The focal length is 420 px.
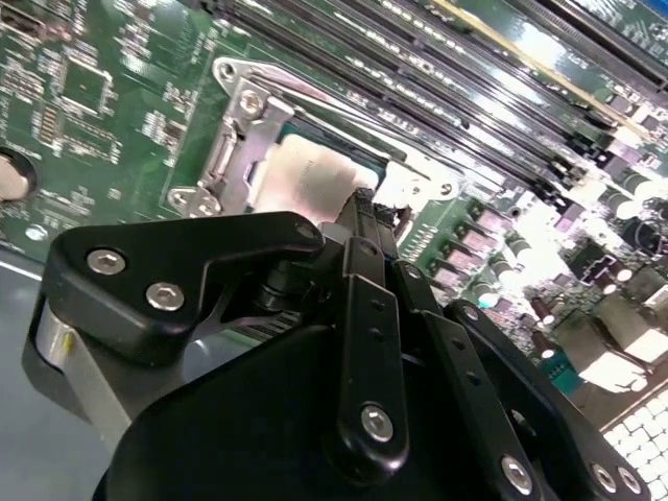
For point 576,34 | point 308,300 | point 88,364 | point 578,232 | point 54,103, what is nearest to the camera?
point 88,364

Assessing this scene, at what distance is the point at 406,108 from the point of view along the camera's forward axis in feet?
0.49

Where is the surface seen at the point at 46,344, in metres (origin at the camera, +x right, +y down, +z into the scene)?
(-0.053, 0.018, 0.075)

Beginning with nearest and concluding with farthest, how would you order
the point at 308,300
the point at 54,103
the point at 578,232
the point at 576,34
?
1. the point at 308,300
2. the point at 576,34
3. the point at 54,103
4. the point at 578,232

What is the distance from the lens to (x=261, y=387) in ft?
0.22

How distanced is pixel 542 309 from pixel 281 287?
0.14m

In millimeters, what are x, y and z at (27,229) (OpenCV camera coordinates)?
(-135, -9, 182)

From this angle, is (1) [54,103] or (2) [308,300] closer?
(2) [308,300]

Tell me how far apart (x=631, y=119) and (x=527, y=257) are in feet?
0.20

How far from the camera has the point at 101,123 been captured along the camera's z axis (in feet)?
0.52

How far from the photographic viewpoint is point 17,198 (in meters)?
0.17

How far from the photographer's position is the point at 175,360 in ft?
0.24

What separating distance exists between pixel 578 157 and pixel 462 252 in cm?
5.5

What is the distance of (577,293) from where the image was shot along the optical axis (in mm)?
191

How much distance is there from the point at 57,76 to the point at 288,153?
88 mm

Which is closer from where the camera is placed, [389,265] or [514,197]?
[389,265]

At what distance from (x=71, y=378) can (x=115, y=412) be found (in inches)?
0.62

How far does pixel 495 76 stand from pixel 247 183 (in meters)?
0.10

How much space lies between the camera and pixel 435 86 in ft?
0.48

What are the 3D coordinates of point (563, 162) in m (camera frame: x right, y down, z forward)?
(0.087, -0.032, 0.154)

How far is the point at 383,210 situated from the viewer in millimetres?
160

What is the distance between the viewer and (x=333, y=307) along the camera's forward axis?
0.10 meters

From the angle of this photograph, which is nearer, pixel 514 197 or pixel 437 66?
pixel 437 66
